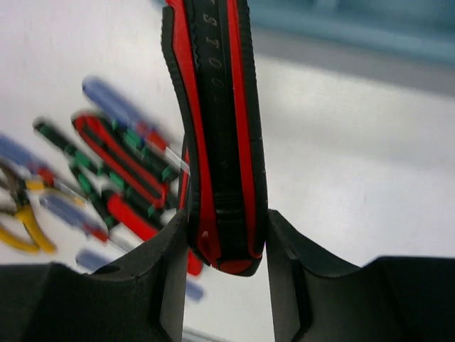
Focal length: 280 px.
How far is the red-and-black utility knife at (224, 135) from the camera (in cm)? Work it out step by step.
Physical span: about 3.1 cm
Endpoints: (185, 140), (260, 132)
Span in the image = sqrt((260 - 185)^2 + (140 - 132)^2) = 75 px
Distance = focal length * physical span / span in the image = 280 * 3.1 / 75 = 11.6 cm
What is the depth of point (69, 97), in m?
0.331
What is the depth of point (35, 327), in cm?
3.1
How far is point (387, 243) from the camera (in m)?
0.303
